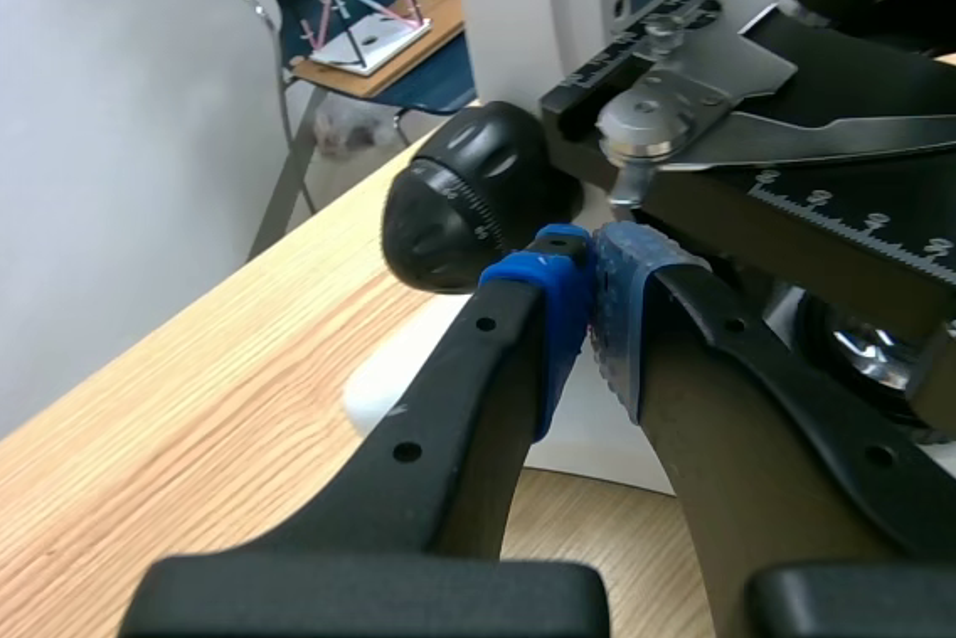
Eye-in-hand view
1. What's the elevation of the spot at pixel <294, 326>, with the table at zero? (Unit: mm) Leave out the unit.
0
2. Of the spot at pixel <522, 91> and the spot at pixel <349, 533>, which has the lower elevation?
spot at pixel <522, 91>
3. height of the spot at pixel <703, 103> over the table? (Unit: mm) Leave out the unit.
187
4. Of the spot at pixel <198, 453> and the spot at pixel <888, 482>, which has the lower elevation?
spot at pixel <198, 453>
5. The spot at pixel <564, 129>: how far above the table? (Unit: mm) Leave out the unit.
179
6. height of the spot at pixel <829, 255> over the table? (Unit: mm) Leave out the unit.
179
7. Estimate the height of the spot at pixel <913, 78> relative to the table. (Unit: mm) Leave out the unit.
185
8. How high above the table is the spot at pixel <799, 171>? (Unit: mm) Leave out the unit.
184
